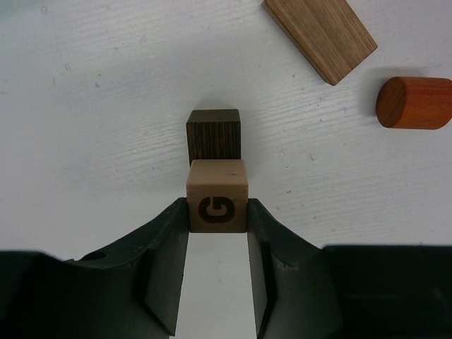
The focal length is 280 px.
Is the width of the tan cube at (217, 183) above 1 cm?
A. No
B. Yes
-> B
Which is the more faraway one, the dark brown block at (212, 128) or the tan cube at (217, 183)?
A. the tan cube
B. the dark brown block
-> B
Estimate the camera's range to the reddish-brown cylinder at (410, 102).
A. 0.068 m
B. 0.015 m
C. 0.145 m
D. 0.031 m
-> C
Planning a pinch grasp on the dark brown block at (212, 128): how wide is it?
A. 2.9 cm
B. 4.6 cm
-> A
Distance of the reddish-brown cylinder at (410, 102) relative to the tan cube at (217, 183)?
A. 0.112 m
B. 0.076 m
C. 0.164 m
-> A
